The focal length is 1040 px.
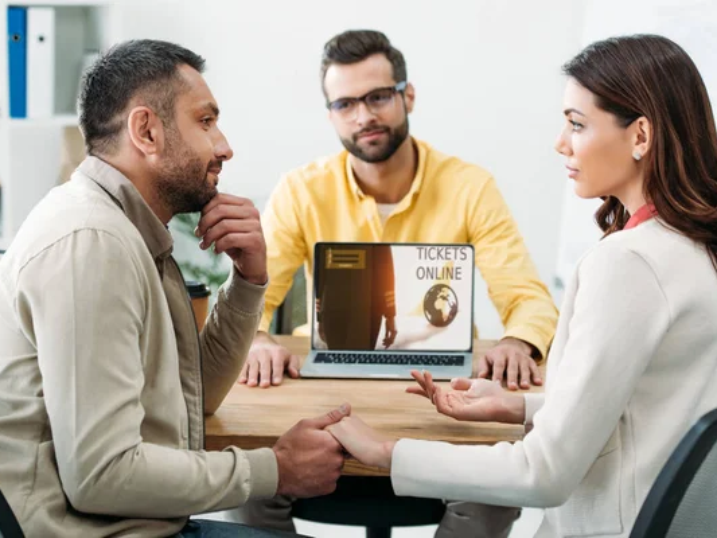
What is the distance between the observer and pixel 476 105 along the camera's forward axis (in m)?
4.24

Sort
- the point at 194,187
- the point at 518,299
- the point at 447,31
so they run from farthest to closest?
1. the point at 447,31
2. the point at 518,299
3. the point at 194,187

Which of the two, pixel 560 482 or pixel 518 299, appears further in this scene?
pixel 518 299

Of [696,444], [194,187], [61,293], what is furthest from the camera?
[194,187]

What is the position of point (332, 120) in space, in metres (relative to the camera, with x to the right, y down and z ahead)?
(-0.07, -0.42, 2.94)

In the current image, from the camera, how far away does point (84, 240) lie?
1.37 meters

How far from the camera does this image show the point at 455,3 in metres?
4.19

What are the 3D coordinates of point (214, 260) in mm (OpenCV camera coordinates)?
(-576, -35, 4160)

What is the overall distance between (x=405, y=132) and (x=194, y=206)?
1.30 metres

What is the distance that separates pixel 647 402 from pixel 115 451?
27.8 inches

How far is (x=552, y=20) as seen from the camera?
4209 millimetres

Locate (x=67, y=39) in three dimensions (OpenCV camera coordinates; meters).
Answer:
(-1.09, -0.86, 3.89)

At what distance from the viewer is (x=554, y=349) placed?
4.92ft

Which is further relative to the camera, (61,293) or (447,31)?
(447,31)

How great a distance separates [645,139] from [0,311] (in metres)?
0.94

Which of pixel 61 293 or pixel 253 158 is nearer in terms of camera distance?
pixel 61 293

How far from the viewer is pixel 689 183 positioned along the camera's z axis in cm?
147

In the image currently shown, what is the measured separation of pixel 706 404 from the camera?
1404 mm

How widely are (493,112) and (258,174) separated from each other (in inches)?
39.0

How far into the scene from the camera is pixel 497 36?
13.8 ft

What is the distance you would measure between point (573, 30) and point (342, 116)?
1696 millimetres

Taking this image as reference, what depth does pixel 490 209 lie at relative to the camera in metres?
2.81

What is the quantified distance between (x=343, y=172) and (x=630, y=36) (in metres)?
1.46
